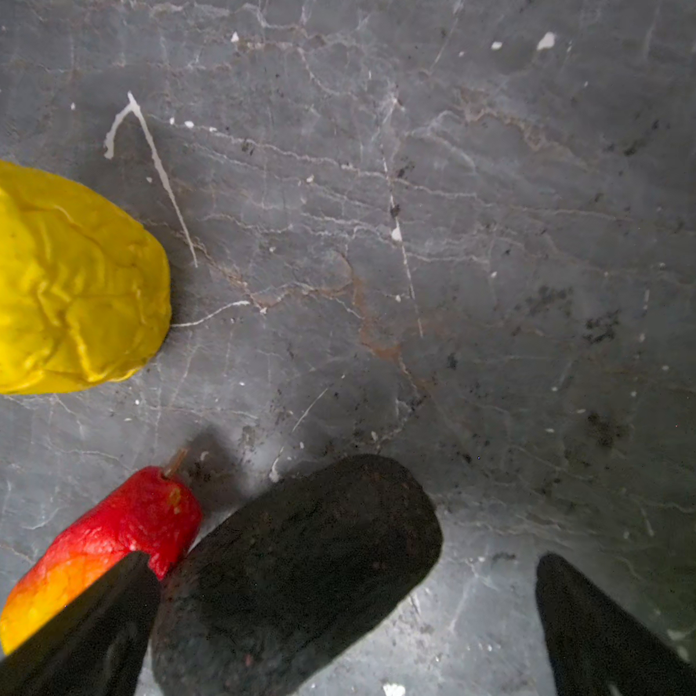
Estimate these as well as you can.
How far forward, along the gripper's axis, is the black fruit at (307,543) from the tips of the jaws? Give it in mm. 10
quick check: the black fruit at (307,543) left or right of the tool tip left
